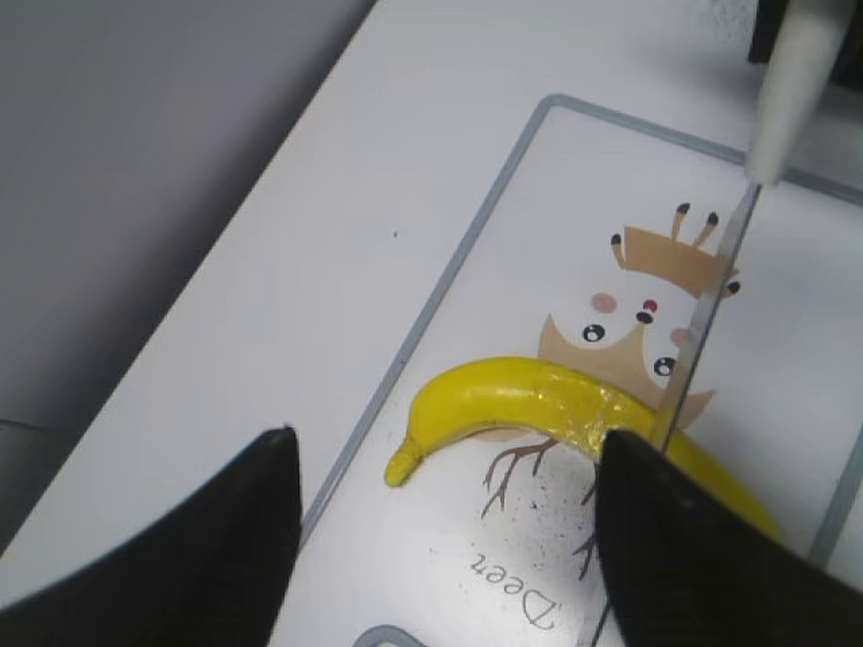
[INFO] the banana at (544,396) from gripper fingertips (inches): 7.8
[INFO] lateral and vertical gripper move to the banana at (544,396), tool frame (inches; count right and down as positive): [1.9, 3.1]
